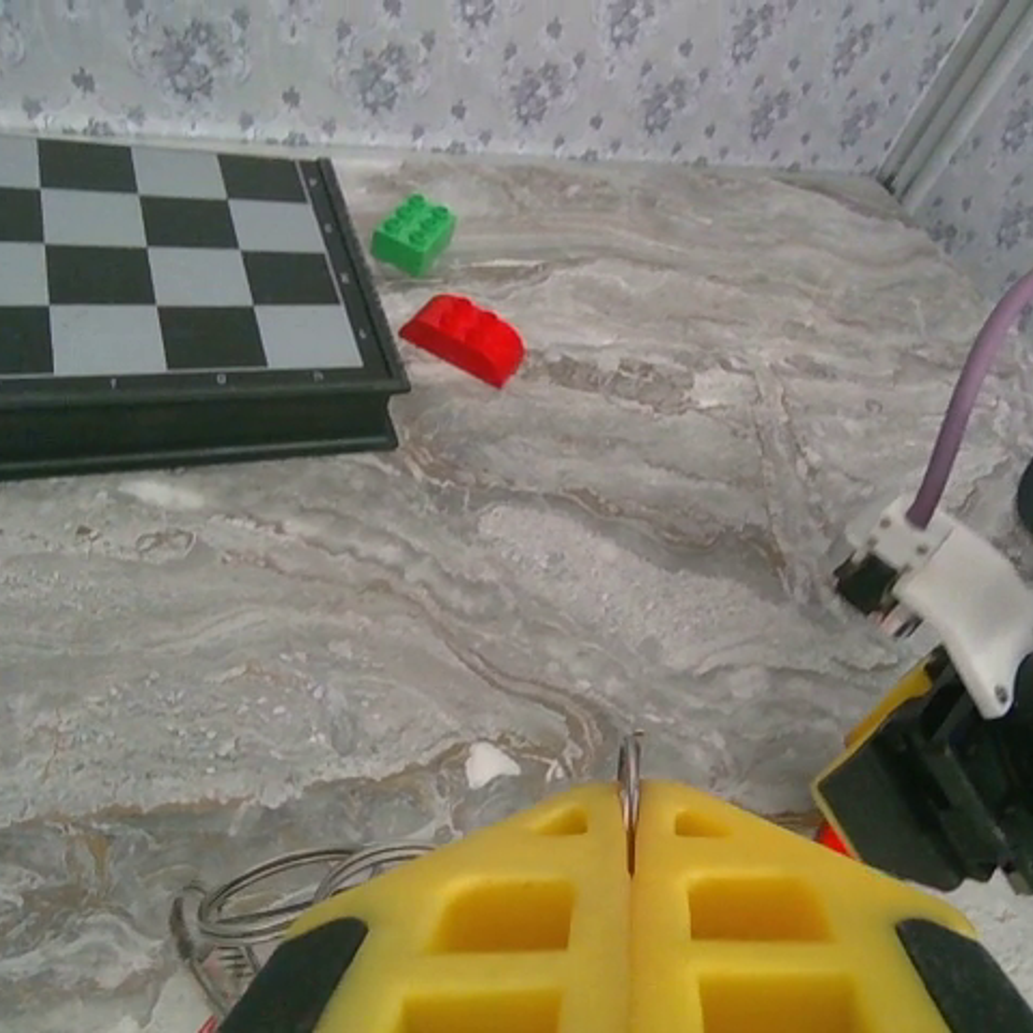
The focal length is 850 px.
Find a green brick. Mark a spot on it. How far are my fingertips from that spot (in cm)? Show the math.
Where the fingertips would meet: at (627, 835), depth ≈ 9.3 cm
Green brick: at (412, 237), depth ≈ 48.6 cm
Ahead = object depth − fingertip depth = 48.6 − 9.3 = 39.3 cm
Right of the fingertips ≈ -11.9 cm
Down from the fingertips ≈ -19.7 cm
Total distance = √(ahead² + right² + down²) = √(39.3² + (-11.9)² + (-19.7)²) = 45.5 cm
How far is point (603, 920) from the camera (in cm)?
6.4
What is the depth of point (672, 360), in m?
0.534
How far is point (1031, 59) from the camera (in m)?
0.757
